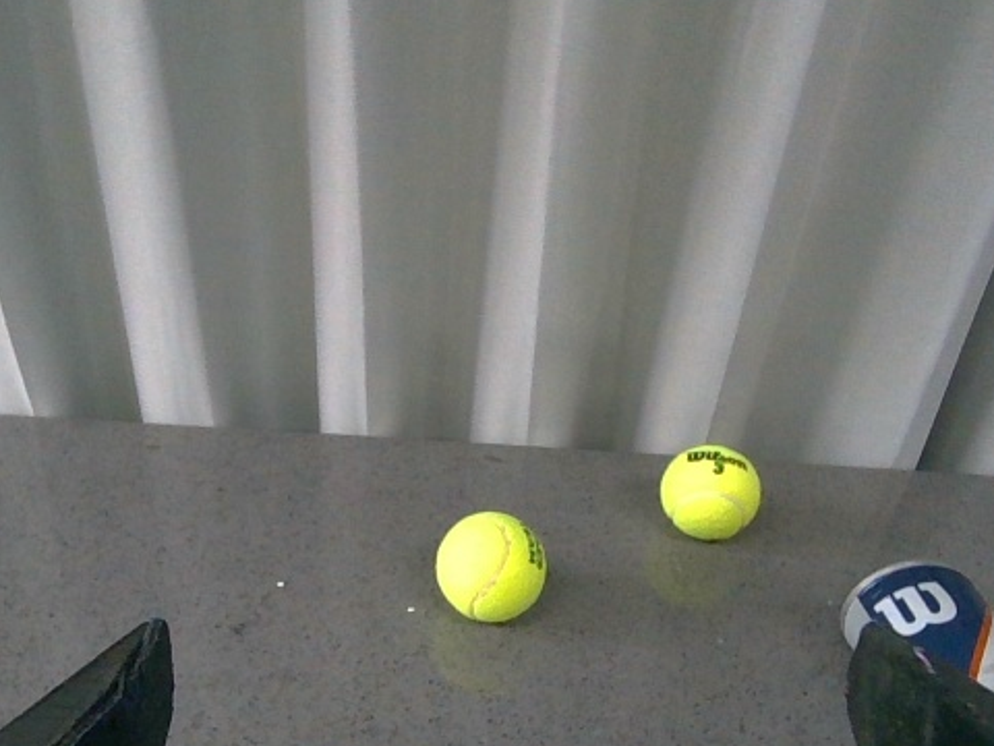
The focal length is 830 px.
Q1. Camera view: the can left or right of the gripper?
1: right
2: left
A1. 1

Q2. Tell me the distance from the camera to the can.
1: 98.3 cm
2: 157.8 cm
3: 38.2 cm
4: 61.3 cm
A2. 3

